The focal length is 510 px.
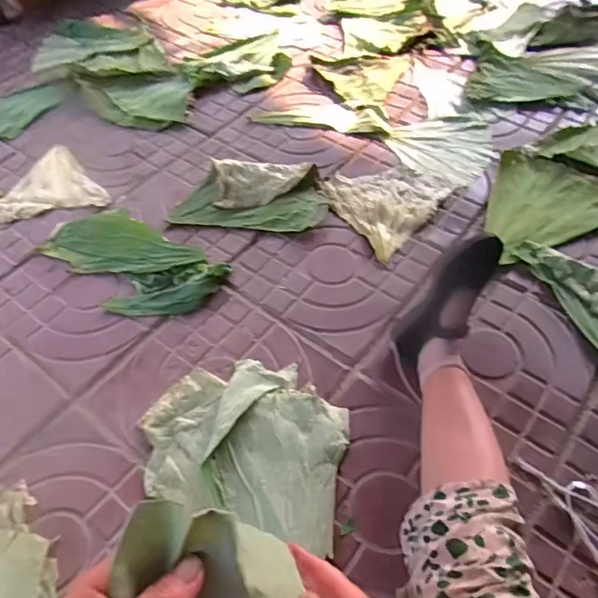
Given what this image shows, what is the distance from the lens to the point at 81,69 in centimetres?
130.2

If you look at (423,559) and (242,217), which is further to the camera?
(242,217)

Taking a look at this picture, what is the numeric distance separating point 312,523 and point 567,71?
4.116 ft

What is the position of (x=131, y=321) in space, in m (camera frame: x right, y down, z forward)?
(-0.282, 0.039, 0.864)

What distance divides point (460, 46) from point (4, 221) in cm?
121.3

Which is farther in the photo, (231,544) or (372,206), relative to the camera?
(372,206)

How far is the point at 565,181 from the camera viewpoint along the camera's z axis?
3.438 feet

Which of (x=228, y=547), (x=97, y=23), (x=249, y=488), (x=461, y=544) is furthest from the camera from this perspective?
(x=97, y=23)

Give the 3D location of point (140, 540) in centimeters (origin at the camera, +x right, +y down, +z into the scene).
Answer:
(-8.7, 13.3, 28.2)

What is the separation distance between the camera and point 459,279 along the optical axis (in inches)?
28.54

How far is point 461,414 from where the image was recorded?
26.12 inches

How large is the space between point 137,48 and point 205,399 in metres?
1.071

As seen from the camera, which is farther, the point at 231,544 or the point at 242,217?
the point at 242,217

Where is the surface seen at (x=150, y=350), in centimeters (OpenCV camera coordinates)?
(-24.2, 8.4, 83.7)

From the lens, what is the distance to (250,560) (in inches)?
12.73

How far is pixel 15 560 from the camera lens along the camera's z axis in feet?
1.988

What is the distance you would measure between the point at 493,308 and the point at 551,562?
0.386 meters

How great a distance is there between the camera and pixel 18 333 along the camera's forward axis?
849 millimetres

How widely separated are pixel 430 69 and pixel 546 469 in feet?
3.384

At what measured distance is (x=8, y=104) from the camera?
125.7cm

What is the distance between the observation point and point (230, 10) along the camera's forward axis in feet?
5.083

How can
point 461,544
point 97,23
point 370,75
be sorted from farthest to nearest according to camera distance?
point 97,23 > point 370,75 > point 461,544

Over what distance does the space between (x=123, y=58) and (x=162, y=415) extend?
104.0 cm
